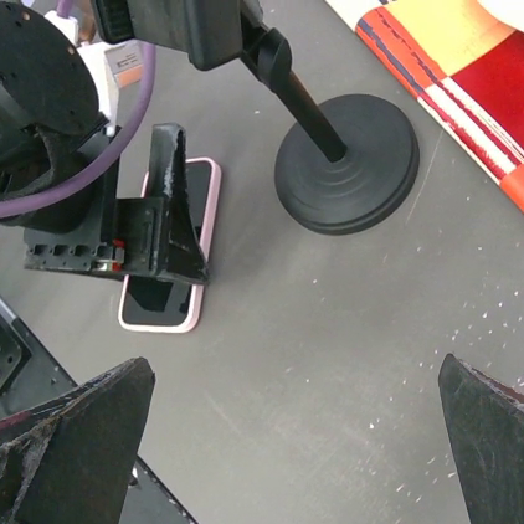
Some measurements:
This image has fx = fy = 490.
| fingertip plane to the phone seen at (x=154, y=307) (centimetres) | 17.4 |
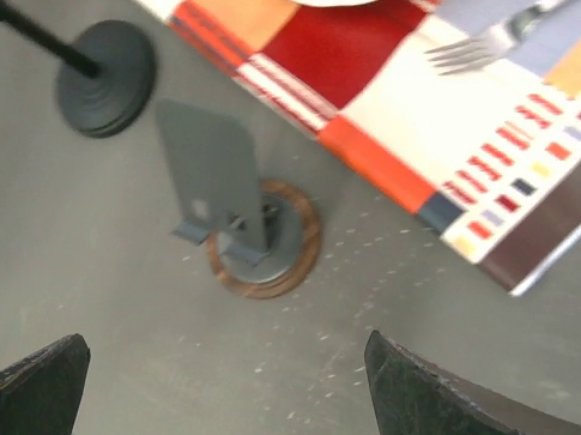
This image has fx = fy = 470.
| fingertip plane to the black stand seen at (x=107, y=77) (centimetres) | 33.9 |
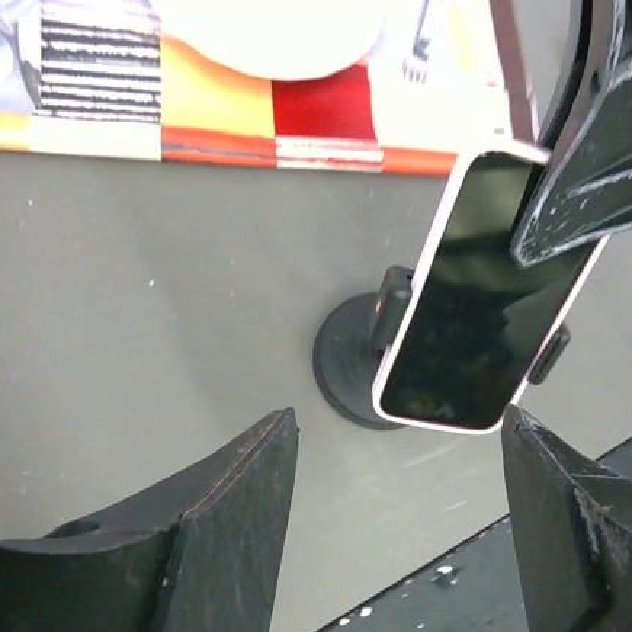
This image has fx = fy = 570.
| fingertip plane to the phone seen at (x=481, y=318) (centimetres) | 9.5 |
